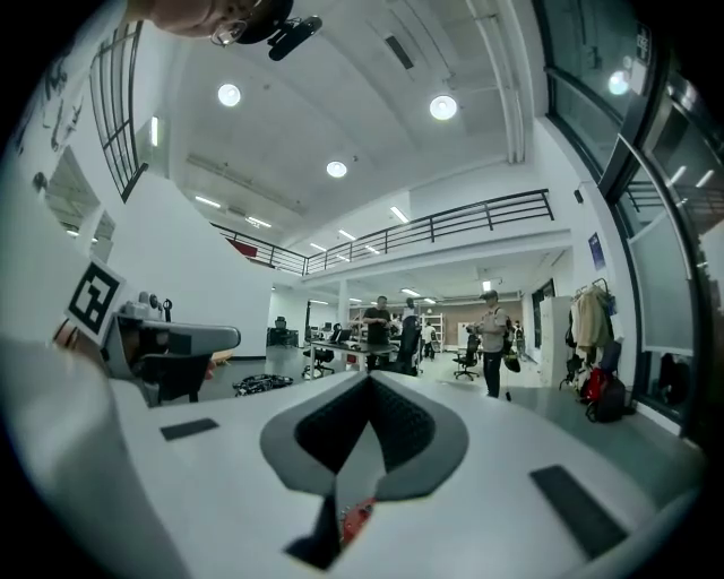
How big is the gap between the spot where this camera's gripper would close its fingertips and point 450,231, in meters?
4.163

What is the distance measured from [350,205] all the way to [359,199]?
414 millimetres

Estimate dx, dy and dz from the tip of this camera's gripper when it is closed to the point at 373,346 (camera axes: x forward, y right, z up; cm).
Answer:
(250.8, 9.3, -88.7)

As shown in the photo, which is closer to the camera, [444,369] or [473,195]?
[473,195]

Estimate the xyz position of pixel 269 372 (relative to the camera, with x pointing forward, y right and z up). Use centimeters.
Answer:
(286.5, -193.3, -167.3)

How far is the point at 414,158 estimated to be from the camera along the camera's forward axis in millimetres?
3986

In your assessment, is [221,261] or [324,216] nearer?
[221,261]

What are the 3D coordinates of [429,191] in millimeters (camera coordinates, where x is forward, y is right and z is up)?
(4154, 1659, 2617)

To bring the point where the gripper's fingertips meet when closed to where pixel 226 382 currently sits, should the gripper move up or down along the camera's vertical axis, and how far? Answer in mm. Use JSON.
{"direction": "down", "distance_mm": 1414}

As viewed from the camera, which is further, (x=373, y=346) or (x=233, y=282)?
(x=233, y=282)

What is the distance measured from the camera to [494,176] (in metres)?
3.067

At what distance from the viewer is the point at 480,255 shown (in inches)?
114.60

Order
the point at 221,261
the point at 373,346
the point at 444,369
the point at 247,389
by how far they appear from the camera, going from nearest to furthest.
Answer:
the point at 247,389, the point at 373,346, the point at 221,261, the point at 444,369

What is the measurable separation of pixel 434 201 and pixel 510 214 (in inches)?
73.24

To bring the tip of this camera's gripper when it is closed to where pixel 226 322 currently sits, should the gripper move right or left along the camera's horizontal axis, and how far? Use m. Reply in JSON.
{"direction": "left", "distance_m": 3.055}

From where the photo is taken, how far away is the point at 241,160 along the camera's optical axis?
421.5cm

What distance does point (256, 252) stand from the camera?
5.237 m

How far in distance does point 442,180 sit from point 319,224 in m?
4.825

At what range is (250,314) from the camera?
355.0 centimetres

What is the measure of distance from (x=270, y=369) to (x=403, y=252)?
3899mm

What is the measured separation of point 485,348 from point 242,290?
486.3 cm

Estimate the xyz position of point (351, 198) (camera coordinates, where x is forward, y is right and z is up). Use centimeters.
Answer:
(552.9, -60.0, 310.5)

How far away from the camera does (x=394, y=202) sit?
5850 mm

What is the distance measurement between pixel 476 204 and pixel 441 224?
0.934 meters

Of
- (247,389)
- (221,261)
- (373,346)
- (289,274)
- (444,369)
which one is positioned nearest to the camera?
(247,389)

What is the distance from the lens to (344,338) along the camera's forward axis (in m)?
2.728

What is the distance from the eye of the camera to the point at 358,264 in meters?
4.710
